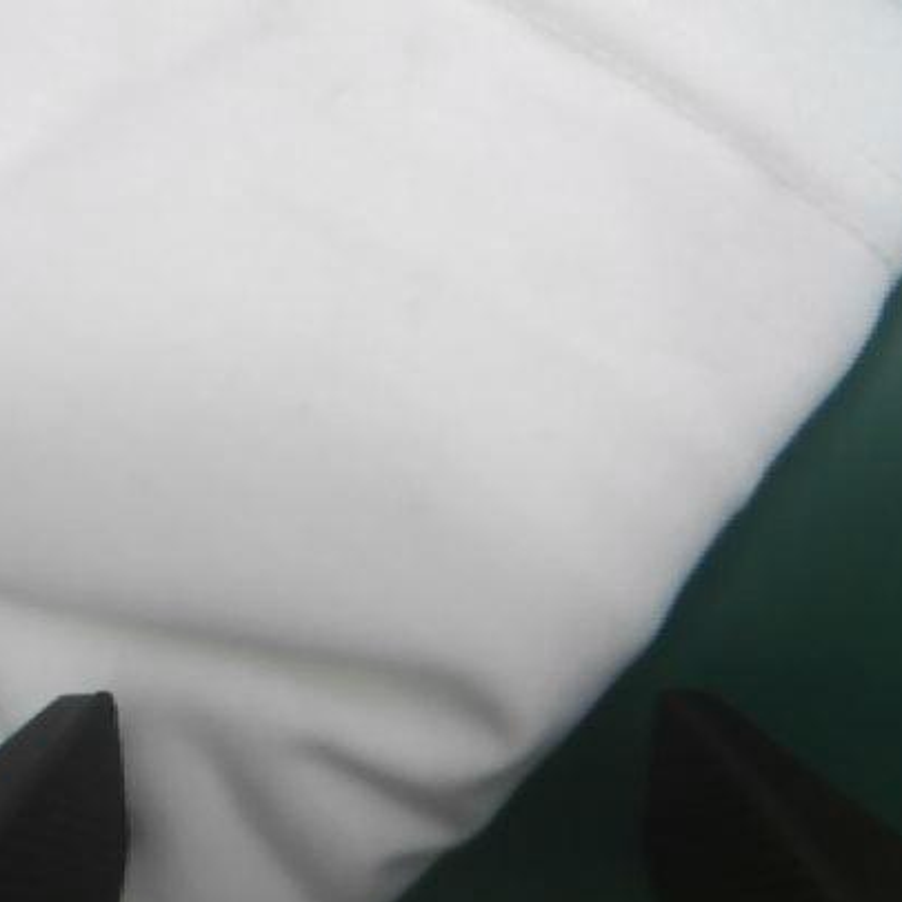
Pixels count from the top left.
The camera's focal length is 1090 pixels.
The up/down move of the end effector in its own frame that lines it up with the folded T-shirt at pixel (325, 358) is 1.6 inches up.
